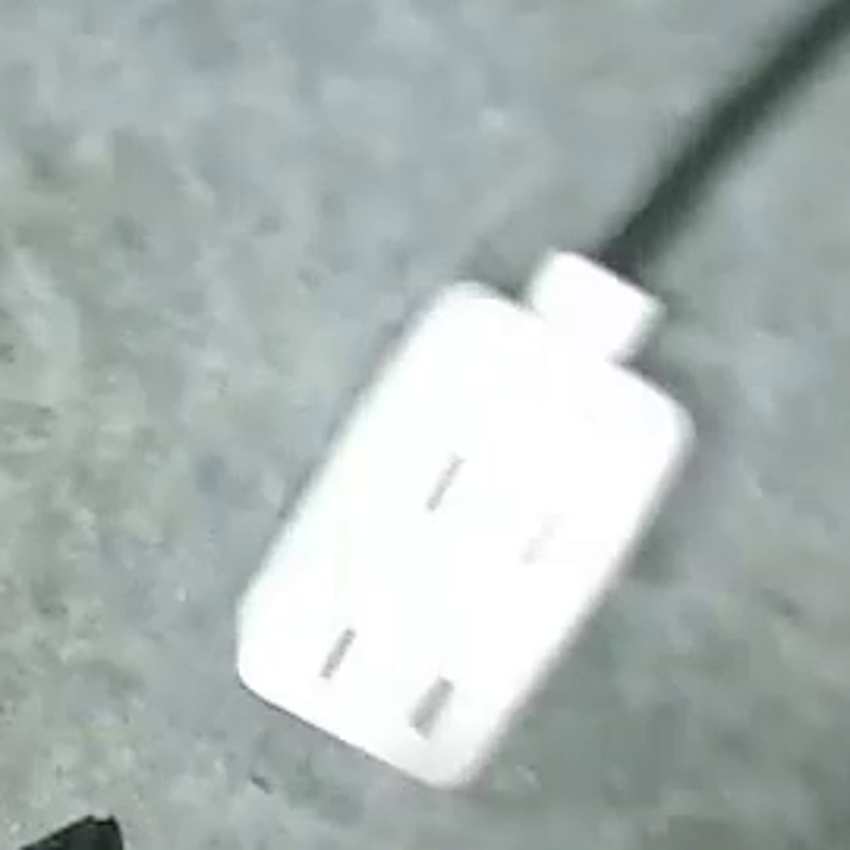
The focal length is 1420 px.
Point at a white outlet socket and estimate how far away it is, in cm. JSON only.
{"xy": [458, 533], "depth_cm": 15.0}
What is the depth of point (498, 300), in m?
0.149
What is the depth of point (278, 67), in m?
0.151
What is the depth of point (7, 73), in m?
0.154
